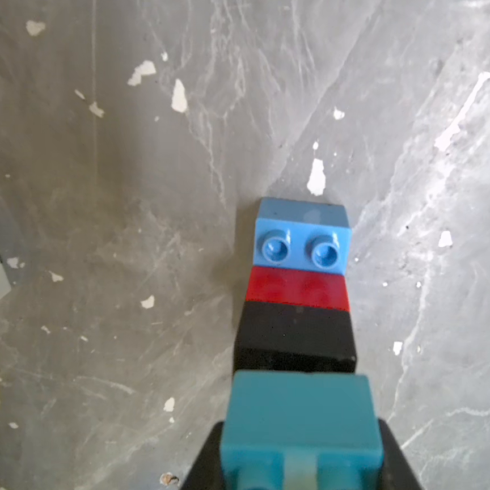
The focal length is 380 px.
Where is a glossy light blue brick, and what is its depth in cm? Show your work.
Position in the image: (304, 232)
Edge pixels: (255, 230), (350, 241)
Apparent span = √((350 - 255)² + (241 - 230)²) = 96 px
Physical span ≈ 3.1 cm
Distance from the camera = focal length × physical span / apparent span = 380 × 3.1 / 96 = 12.3 cm
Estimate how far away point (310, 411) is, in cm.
7.7
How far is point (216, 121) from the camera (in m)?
0.130
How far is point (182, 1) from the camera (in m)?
0.117
